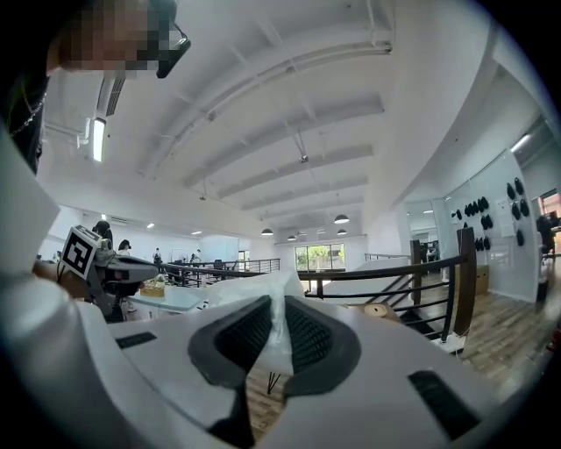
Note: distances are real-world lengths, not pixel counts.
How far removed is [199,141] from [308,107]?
2292mm

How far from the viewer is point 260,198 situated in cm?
558.9

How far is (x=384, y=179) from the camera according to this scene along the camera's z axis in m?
2.679

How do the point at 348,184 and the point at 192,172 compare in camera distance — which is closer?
the point at 192,172

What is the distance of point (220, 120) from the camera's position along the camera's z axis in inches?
75.77

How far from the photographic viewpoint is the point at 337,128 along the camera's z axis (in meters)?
2.311

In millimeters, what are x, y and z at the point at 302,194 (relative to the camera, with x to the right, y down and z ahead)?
(850, -1263, 5018)

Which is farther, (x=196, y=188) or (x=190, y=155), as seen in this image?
(x=196, y=188)

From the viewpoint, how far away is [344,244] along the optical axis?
649.3cm

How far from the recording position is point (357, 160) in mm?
3272

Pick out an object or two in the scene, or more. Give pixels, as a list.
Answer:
- wrap (278,328)

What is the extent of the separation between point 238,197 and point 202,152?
270.3 centimetres

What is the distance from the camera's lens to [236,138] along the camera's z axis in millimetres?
2384

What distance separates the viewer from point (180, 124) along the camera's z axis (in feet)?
5.374

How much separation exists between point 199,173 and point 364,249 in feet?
25.237

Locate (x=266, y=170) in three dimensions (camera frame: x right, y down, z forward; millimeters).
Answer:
(-427, -1706, 3824)

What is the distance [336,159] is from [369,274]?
127.20 inches

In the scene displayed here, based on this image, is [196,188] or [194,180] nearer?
[194,180]
